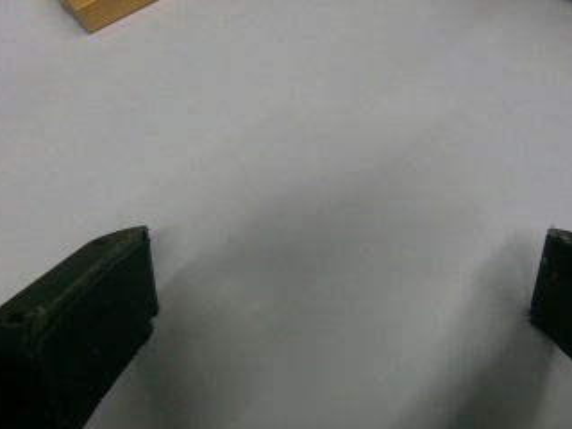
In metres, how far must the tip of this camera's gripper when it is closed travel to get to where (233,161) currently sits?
0.04

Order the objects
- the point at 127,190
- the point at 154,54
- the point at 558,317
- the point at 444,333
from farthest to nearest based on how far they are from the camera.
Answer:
1. the point at 154,54
2. the point at 127,190
3. the point at 444,333
4. the point at 558,317

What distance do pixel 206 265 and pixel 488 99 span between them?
0.353 ft

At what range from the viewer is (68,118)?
13.2 centimetres

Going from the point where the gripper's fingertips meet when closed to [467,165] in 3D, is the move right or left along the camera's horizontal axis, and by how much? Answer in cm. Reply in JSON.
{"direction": "right", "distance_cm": 4.0}

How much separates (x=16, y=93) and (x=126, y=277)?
0.10 meters

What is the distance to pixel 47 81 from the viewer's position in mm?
139

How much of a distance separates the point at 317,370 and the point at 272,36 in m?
0.12

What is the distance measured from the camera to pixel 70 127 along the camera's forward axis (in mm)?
130

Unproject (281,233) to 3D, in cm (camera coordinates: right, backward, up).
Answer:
(-0.1, -11.2, -0.5)

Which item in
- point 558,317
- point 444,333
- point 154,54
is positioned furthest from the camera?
point 154,54

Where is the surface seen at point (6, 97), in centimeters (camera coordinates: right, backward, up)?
(-9.4, -13.6, 4.0)

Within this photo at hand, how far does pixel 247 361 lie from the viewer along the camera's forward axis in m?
0.10

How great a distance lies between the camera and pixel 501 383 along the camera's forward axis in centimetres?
9.3

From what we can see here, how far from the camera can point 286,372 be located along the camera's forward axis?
0.10 metres

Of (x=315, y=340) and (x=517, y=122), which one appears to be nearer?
(x=315, y=340)

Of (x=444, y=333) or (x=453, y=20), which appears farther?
(x=453, y=20)

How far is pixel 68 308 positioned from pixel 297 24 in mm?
127

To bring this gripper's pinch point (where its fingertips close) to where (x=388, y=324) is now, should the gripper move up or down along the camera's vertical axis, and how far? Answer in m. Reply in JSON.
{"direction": "down", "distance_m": 0.021}

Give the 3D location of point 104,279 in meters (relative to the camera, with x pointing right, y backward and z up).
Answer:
(-0.033, -0.072, -0.012)

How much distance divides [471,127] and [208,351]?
105 mm

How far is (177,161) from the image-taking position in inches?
4.85

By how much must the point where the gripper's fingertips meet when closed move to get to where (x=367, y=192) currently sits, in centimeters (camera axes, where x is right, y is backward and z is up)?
(0.8, -0.3, 1.4)

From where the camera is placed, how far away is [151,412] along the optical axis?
0.10 meters

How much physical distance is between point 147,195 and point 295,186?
4.4cm

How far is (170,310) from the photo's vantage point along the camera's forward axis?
10.4cm
